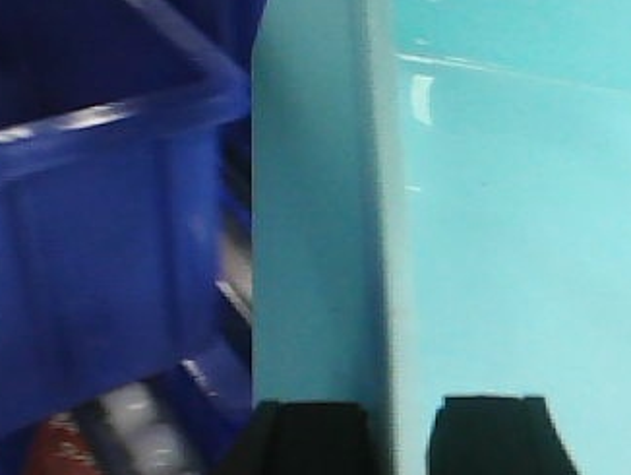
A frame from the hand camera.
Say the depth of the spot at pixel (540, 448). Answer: 101 millimeters
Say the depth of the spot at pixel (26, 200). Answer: 426 millimeters
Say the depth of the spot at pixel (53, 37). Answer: 679 millimeters
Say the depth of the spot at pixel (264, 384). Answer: 214 millimeters
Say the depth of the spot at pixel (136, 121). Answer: 430 millimeters
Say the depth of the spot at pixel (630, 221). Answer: 240 millimeters
